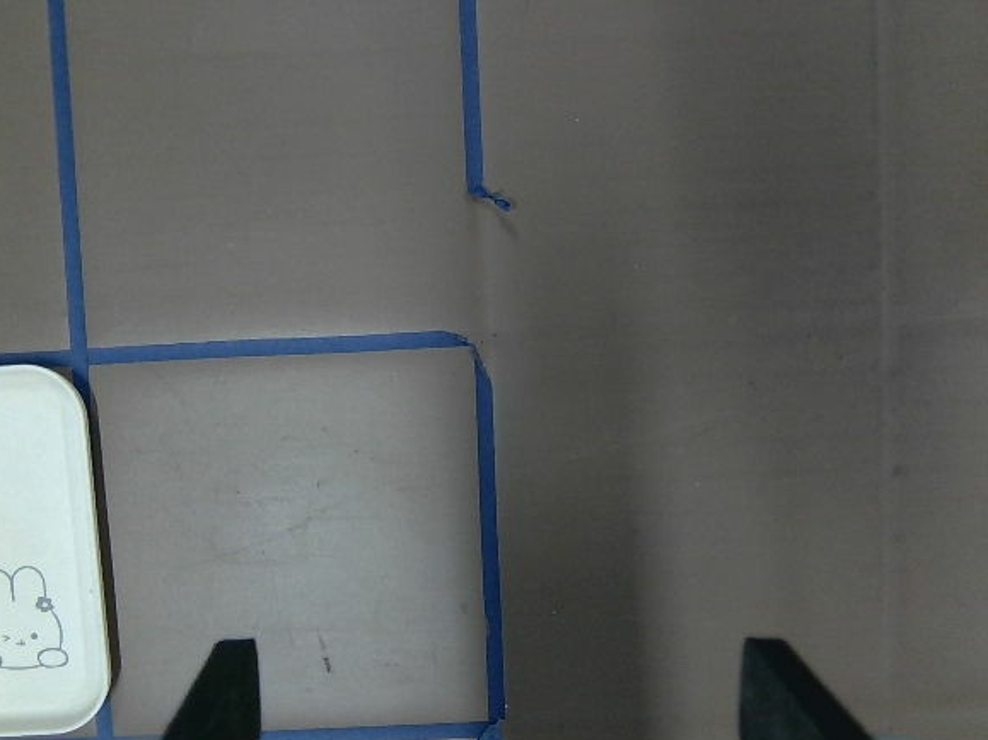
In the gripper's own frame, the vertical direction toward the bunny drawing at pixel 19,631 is down.
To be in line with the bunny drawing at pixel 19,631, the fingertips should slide 27 cm left.
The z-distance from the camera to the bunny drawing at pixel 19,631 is 48 cm.
